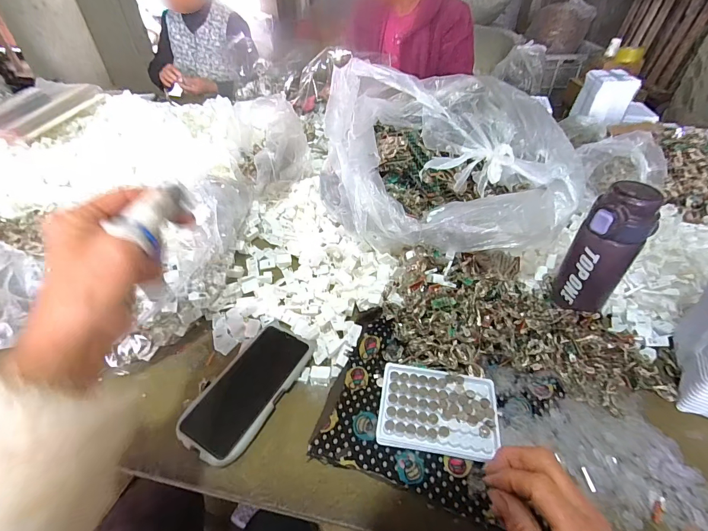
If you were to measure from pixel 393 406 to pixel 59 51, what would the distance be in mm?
2384

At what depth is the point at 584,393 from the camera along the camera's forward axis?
16.43 inches

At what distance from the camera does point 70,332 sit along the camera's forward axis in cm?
20.9

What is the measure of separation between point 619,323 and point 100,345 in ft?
2.018

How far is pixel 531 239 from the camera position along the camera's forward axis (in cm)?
45.7

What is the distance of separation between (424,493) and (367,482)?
58mm

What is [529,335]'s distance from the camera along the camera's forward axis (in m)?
0.468

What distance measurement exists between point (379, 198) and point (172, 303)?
30.8 centimetres

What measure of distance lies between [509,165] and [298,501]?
0.509 metres

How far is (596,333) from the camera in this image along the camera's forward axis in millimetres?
469

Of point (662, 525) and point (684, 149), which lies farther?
point (684, 149)

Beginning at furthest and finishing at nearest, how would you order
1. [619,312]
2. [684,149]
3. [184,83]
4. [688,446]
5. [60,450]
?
[184,83] → [684,149] → [619,312] → [688,446] → [60,450]

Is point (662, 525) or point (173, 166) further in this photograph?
point (173, 166)

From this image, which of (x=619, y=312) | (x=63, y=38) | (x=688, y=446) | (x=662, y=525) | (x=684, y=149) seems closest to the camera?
(x=662, y=525)

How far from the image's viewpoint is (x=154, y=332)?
1.452 feet

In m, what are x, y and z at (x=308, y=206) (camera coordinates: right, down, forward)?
(-0.089, -0.114, 0.676)

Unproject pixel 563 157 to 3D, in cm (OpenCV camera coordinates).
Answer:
(29.2, -15.1, 48.9)

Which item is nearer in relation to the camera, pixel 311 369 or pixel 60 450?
pixel 60 450

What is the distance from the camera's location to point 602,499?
0.344 meters

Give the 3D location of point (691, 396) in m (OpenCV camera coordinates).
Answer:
(0.391, 0.152, 0.405)

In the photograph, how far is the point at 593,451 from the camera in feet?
1.219

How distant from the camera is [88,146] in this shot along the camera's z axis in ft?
2.523

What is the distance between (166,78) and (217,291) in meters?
1.231
